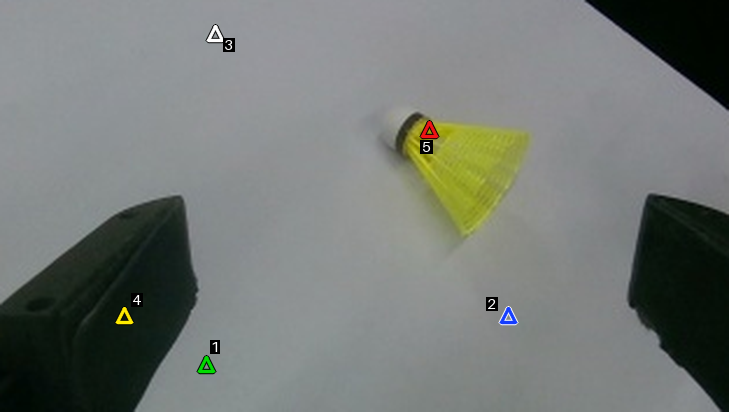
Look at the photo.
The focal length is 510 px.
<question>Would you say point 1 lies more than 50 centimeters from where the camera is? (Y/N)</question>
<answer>N</answer>
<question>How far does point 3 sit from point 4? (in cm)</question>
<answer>~27.8 centimeters</answer>
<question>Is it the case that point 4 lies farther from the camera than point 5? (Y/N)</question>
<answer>N</answer>
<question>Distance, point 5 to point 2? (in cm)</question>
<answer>~11.1 centimeters</answer>
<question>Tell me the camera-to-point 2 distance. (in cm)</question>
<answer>~27.4 centimeters</answer>
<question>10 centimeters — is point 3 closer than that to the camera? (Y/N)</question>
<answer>N</answer>
